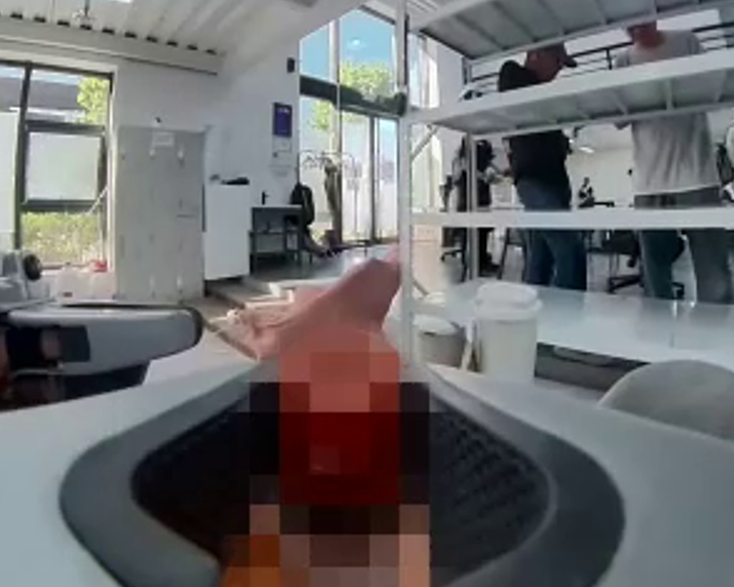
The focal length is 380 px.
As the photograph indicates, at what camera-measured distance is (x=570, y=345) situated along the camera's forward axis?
115.9 cm

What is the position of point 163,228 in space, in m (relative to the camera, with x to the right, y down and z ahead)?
(-2.039, -0.569, 3.479)

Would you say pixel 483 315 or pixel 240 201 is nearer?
pixel 483 315

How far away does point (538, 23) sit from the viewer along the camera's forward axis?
50.26 inches

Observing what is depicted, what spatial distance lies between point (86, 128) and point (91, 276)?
165.6 cm

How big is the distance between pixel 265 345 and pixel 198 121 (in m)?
3.327

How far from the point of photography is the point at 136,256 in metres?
3.354

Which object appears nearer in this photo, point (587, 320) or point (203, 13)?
point (587, 320)

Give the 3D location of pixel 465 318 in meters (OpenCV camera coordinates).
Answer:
(0.365, 0.100, 1.425)

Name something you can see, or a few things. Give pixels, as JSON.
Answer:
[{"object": "red-capped bottle", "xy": [338, 438]}]

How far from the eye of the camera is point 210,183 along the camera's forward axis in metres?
3.768

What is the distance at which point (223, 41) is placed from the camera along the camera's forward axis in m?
3.299

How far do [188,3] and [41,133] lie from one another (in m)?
2.134

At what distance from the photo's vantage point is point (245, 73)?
3.964 metres

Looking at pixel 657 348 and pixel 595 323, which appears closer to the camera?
pixel 657 348

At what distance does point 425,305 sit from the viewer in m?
1.599

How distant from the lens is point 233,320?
10.298 ft

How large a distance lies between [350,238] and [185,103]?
9.782 feet
